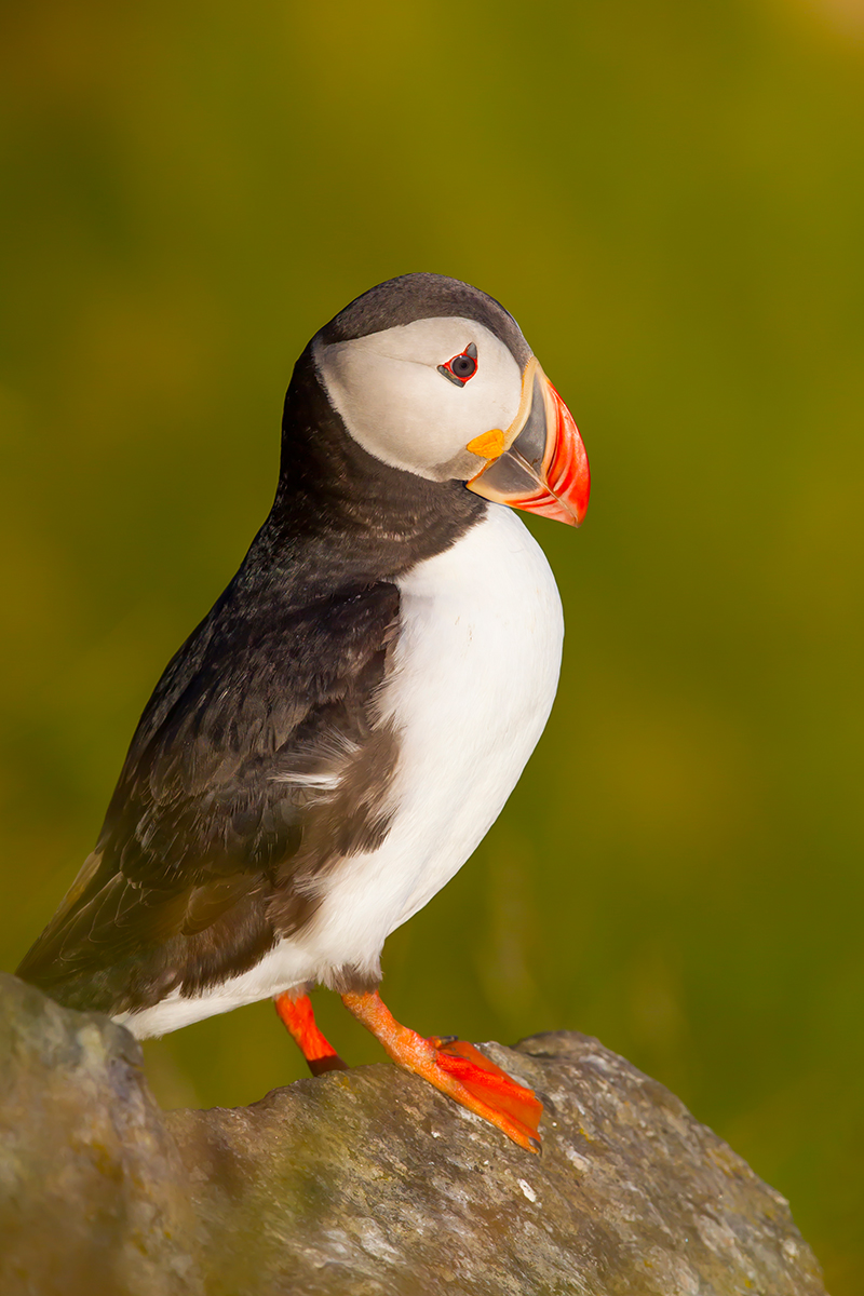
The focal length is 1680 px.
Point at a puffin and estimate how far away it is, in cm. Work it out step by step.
Location: (342, 694)
Edges: (219, 1012), (491, 299)
Size in pixels = √((491 − 219)² + (1012 − 299)²) = 763 px
Actual size ≈ 19.3 cm
Depth = focal length × actual size ÷ size in pixels = 1680 × 19.3 ÷ 763 = 42.5 cm
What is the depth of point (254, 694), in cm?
41.9
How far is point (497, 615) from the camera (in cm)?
43.0
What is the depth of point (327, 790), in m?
0.417
